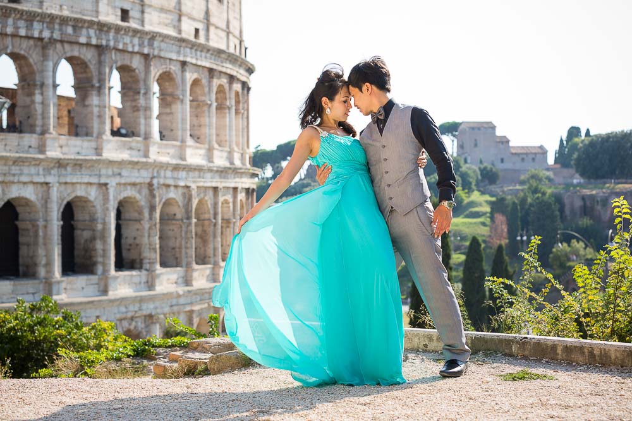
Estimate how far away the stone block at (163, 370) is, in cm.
747.1
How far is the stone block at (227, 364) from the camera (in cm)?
657.4
